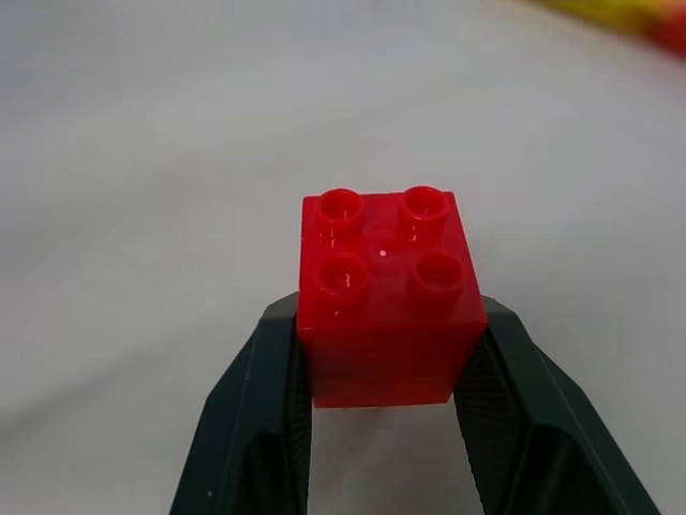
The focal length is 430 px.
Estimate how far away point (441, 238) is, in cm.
7.8
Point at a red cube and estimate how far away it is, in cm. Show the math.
Pixel: (391, 315)
Edges: (299, 299), (479, 294)
Apparent span = sqrt((479 - 299)**2 + (299 - 294)**2) = 180 px
Physical span ~ 3.0 cm
Distance = focal length * physical span / apparent span = 430 * 3.0 / 180 = 7.2 cm
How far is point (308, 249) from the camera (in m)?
0.077
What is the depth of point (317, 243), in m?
0.078
